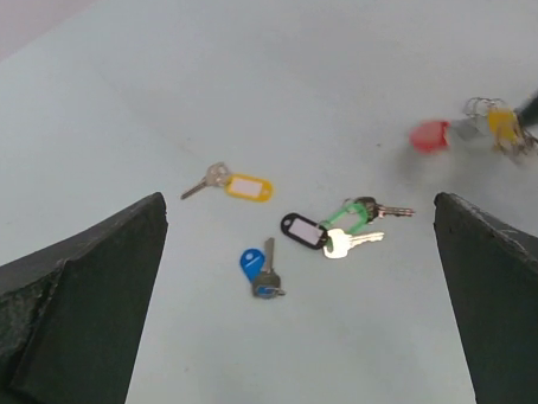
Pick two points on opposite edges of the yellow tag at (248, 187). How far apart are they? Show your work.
True size ≈ 4.4 cm
Edges: (229, 183), (272, 193)
Size in pixels = √((272 − 229)² + (193 − 183)²) = 44 px
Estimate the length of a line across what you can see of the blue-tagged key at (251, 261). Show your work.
True size ≈ 2.4 cm
Edges: (245, 274), (258, 249)
Size in pixels = √((258 − 245)² + (274 − 249)²) = 28 px
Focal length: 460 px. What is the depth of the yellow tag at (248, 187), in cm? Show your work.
Distance from the camera = focal length × true size ÷ size in pixels = 460 × 4.4 ÷ 44 = 46.0 cm
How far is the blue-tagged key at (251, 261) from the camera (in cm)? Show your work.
Distance from the camera = focal length × true size ÷ size in pixels = 460 × 2.4 ÷ 28 = 39.4 cm
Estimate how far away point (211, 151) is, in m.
0.475
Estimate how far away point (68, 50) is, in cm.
59.3
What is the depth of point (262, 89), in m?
0.509
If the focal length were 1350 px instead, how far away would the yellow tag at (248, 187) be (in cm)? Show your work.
Distance from the camera = focal length × true size ÷ size in pixels = 1350 × 4.4 ÷ 44 = 135.0 cm
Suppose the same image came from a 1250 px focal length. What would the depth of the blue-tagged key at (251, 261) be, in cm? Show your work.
Distance from the camera = focal length × true size ÷ size in pixels = 1250 × 2.4 ÷ 28 = 107.1 cm
